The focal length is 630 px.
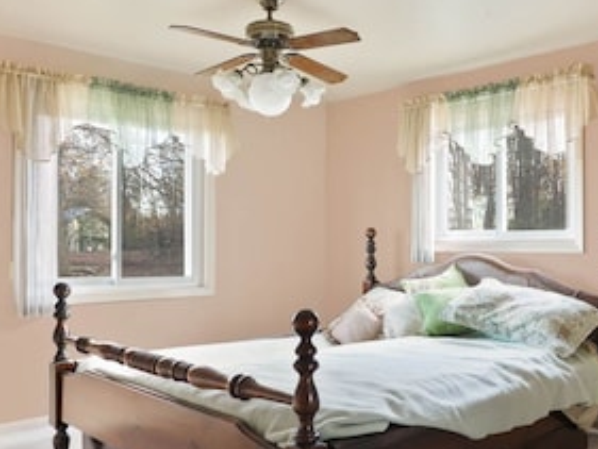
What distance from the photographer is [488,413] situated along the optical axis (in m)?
2.62

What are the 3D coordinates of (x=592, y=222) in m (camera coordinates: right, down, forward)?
(1.91, -0.01, 3.85)

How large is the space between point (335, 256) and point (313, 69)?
2659mm

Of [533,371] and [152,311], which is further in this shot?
[152,311]

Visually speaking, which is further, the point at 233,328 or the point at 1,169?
the point at 233,328

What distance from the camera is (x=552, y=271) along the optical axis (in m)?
4.03

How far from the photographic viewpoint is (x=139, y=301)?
470 centimetres

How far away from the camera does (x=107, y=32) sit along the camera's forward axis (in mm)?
4095

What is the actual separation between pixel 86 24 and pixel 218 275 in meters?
2.02

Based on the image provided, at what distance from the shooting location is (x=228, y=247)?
5.13 m

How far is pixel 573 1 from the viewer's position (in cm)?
320

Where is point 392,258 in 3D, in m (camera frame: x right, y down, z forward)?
(0.79, 0.28, 5.13)

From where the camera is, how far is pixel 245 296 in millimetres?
5212

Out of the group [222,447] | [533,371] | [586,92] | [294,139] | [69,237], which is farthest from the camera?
[294,139]

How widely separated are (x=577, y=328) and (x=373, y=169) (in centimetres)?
238

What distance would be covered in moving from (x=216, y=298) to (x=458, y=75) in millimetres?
2541

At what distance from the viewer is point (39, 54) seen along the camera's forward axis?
14.3ft

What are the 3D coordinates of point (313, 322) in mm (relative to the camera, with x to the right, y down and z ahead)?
(61, 331, 2126)

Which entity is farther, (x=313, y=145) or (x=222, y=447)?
(x=313, y=145)

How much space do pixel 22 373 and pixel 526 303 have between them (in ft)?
10.4

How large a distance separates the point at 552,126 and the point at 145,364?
9.42ft

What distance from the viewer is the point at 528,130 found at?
13.5 feet

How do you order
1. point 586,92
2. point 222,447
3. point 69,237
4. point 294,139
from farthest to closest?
point 294,139, point 69,237, point 586,92, point 222,447
